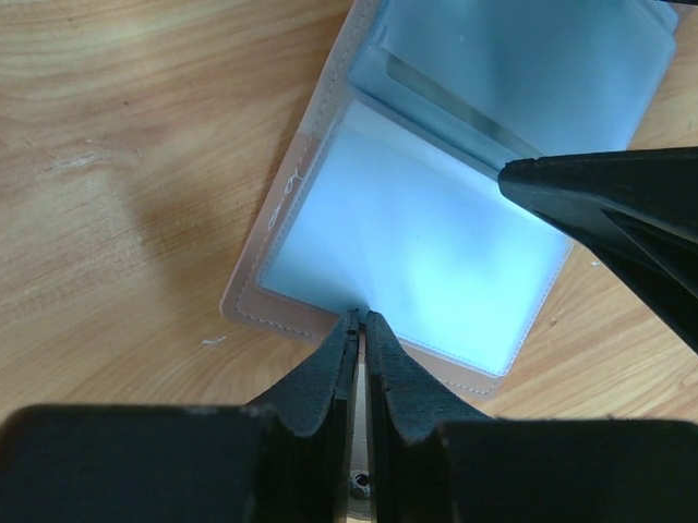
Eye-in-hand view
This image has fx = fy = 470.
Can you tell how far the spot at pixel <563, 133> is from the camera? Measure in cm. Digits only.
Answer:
14.3
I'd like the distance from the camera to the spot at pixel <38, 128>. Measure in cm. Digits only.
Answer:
11.5
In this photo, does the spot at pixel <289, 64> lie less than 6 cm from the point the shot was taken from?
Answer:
no
